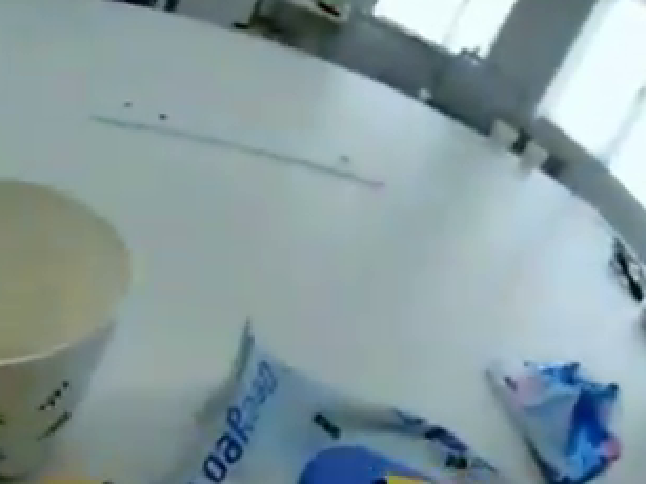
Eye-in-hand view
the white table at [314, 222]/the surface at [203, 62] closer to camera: The white table at [314, 222].
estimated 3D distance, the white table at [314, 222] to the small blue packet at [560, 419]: 8.9 inches.
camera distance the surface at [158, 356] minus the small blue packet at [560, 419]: -2.3 inches.
